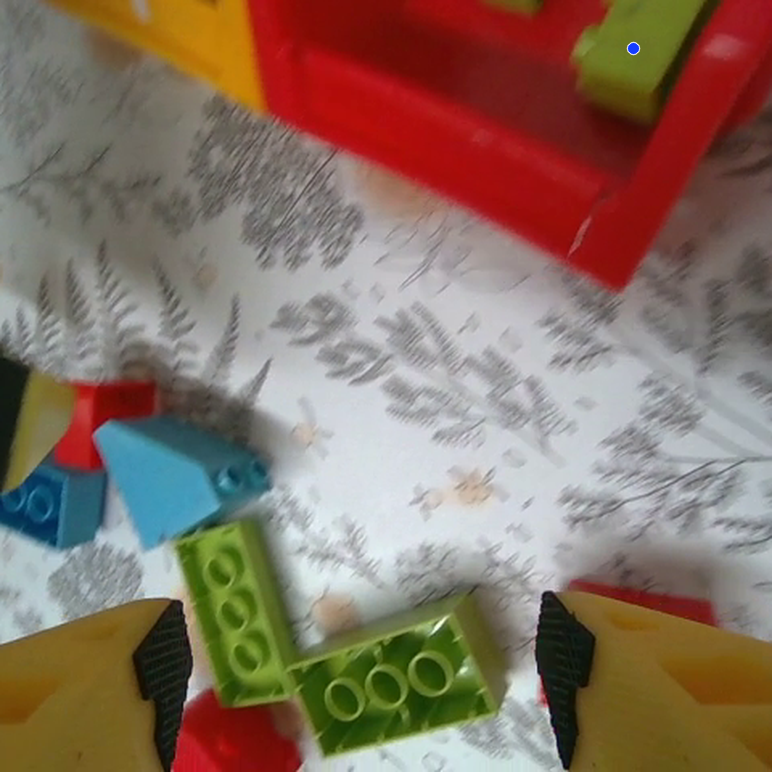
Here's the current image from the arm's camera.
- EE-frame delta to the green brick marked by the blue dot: right: 6.6cm, up: 8.2cm, forward: 9.8cm
